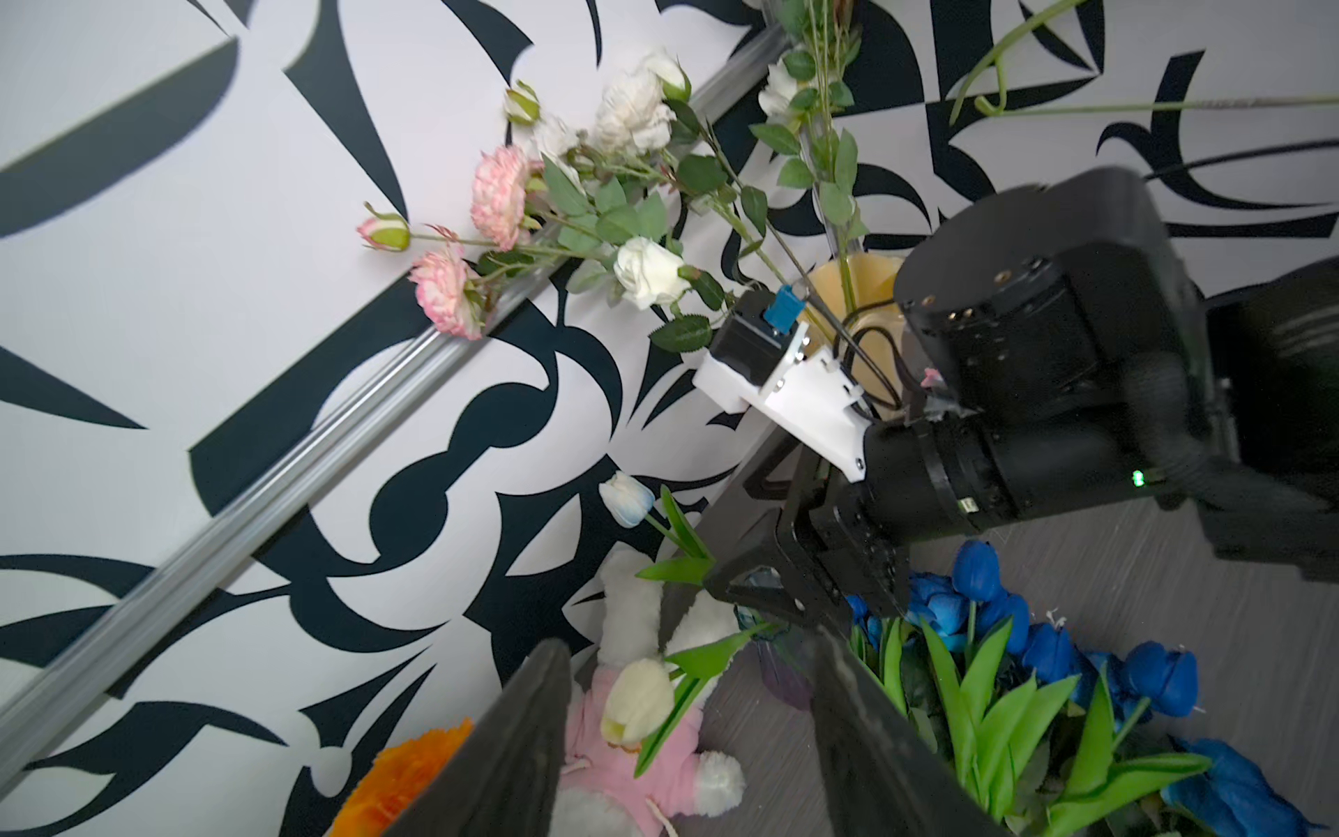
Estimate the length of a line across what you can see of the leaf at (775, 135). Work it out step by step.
True size ≈ 5.4 cm
Edge pixels: (757, 124), (800, 151)
Size in the image = √((800 − 757)² + (151 − 124)²) = 51 px
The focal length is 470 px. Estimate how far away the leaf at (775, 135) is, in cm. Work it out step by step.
Depth = focal length × true size / size in the image = 470 × 5.4 / 51 = 49.8 cm
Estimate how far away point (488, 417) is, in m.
0.490
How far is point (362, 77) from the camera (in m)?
0.359
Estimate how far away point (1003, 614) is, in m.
0.365
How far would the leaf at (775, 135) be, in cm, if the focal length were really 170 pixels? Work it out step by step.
Depth = focal length × true size / size in the image = 170 × 5.4 / 51 = 18.0 cm
